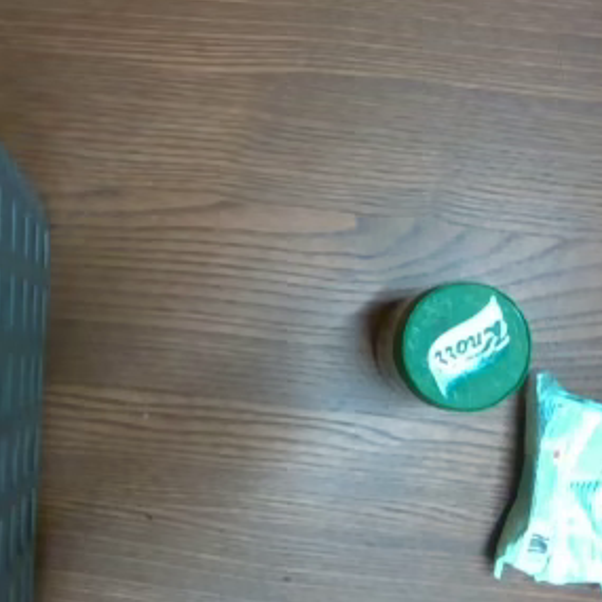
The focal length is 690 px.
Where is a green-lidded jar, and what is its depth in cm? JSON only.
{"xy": [453, 347], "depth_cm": 33.5}
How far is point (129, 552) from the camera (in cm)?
41.5
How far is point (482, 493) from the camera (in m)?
0.423
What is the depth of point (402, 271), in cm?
42.7
